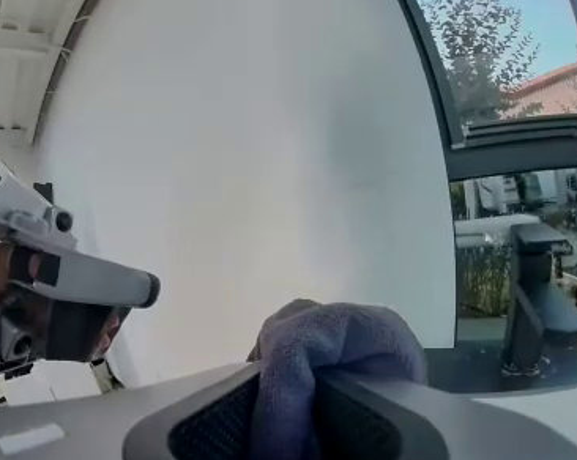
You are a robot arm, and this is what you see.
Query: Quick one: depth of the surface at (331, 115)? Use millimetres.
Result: Close to 386 mm.
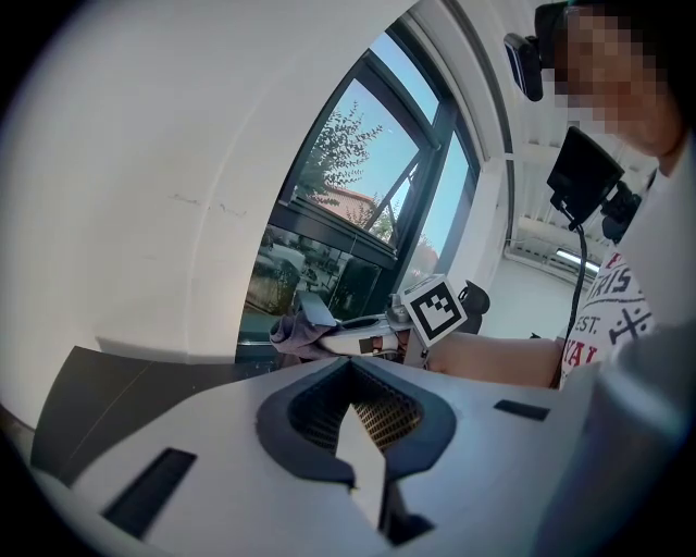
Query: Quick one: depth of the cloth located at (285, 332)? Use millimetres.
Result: Close to 213 mm.
